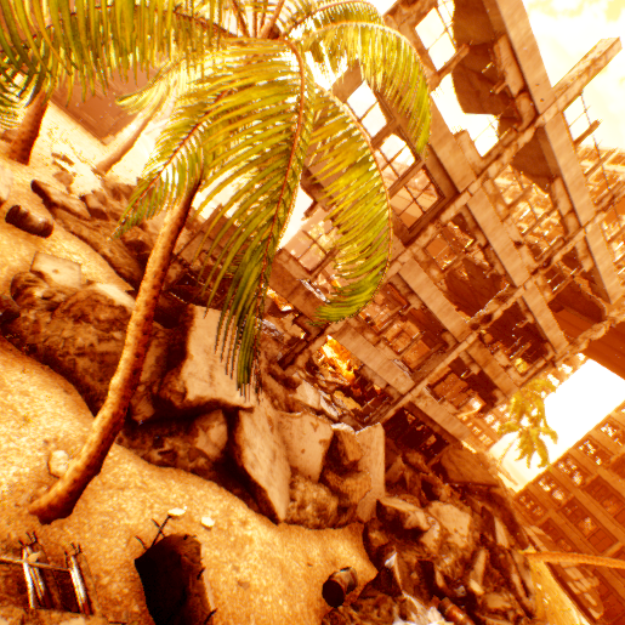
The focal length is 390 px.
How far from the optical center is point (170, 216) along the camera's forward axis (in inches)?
222

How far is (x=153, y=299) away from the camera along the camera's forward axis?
5710mm

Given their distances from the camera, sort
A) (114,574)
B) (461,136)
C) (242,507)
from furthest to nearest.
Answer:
(461,136)
(242,507)
(114,574)

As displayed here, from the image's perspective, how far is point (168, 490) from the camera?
7491 mm

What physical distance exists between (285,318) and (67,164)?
35.2 feet

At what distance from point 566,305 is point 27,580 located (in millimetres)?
22576

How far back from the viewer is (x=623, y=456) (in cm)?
3368

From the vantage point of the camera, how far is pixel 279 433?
431 inches

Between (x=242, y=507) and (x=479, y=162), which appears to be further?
(x=479, y=162)

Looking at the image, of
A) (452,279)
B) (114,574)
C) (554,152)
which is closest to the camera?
(114,574)

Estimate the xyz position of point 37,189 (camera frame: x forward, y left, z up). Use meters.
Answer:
(12.43, 8.28, 3.69)

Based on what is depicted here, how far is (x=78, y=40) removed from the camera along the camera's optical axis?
3.82 m

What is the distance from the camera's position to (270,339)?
12.3m

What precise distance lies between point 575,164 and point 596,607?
33.4 meters

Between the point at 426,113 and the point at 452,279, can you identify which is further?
the point at 452,279

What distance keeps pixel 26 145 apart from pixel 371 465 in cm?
1574

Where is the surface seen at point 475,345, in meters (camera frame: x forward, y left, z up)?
(15.11, -6.54, -1.32)

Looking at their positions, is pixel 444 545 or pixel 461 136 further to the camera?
pixel 444 545

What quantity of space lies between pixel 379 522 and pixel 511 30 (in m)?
14.7

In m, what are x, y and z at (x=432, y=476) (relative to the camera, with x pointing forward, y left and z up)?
(16.10, -5.15, -6.99)

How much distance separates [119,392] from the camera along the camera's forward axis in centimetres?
559

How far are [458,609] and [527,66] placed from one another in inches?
584

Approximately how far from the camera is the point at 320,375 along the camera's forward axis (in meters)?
18.8
